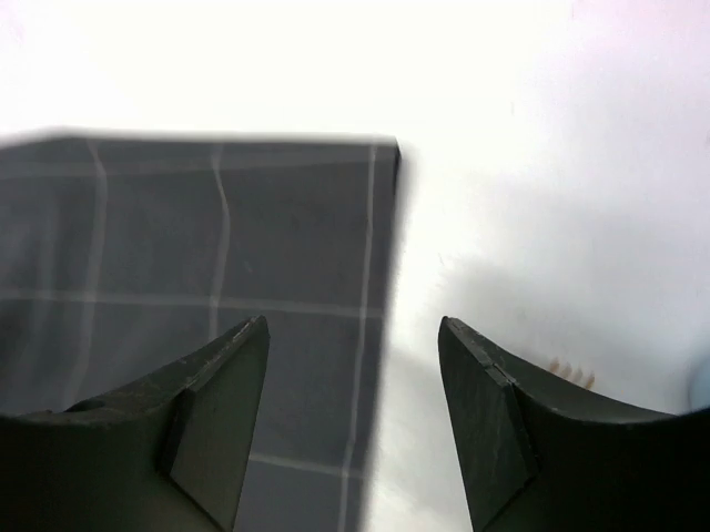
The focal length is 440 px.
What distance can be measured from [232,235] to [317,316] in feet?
0.253

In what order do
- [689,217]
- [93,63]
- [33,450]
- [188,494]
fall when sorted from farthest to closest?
[93,63] → [689,217] → [188,494] → [33,450]

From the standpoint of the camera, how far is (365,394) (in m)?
0.249

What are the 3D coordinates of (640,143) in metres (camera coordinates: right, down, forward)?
(0.155, -0.065, 0.231)

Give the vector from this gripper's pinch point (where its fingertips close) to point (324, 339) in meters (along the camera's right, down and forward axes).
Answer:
(-0.016, 0.024, 0.109)

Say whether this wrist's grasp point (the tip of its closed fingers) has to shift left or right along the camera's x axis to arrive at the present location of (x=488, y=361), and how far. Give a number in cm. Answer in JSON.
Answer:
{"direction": "right", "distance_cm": 3.1}

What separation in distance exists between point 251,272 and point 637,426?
24.8 cm

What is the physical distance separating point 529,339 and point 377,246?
0.321ft

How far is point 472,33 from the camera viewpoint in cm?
26.0

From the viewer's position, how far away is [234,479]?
0.109 meters

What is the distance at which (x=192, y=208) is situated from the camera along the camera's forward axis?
0.946 feet

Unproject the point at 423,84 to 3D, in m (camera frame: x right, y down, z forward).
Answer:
(0.044, -0.109, 0.263)

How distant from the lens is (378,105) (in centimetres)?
26.8

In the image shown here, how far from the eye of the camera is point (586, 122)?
23.9 cm

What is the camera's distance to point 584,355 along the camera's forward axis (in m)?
0.226

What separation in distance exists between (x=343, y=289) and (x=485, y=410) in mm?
169

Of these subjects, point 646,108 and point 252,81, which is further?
point 252,81

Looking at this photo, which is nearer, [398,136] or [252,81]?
[398,136]

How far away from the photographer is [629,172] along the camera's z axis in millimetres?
231

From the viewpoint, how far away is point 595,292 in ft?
0.749

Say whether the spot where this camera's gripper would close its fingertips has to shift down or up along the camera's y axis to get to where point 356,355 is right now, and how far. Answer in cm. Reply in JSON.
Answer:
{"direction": "down", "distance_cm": 3.2}

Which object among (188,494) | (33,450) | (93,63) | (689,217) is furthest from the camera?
(93,63)

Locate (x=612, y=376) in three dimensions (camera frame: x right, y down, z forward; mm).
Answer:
(134, 57, 222)

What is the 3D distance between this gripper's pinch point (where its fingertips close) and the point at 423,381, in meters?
0.112

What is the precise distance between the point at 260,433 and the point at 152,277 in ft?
0.407

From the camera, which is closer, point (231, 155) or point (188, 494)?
point (188, 494)
